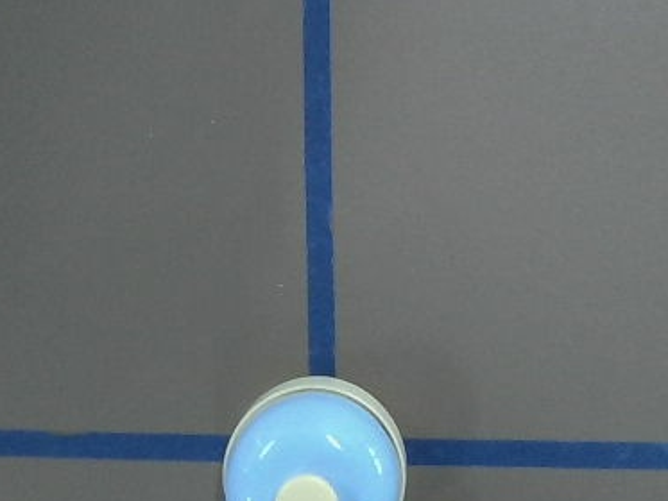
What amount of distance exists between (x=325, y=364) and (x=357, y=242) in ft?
0.150

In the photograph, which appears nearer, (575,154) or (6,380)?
(575,154)

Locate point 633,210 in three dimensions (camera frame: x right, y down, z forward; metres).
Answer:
(0.107, -0.014, 0.289)

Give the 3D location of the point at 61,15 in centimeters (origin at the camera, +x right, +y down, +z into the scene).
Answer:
(-9.9, -8.6, 30.5)

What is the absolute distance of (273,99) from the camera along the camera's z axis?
299 mm

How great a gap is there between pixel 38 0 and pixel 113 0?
1.10 inches

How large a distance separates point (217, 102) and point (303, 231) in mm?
56

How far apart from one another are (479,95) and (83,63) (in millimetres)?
145

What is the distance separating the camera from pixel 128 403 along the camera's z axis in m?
0.310

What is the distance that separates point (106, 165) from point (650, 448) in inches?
8.72

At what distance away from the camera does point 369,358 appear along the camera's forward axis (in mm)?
301

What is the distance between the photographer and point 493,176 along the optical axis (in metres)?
0.293

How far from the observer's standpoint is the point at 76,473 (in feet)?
1.030

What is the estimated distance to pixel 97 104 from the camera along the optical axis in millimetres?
305

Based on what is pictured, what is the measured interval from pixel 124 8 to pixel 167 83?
3.2 centimetres

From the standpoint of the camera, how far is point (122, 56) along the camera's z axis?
0.304 m

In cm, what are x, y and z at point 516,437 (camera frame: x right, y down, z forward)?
(6.6, 6.7, 29.7)

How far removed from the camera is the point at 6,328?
313mm

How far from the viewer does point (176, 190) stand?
0.304 m

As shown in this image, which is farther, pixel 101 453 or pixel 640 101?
pixel 101 453
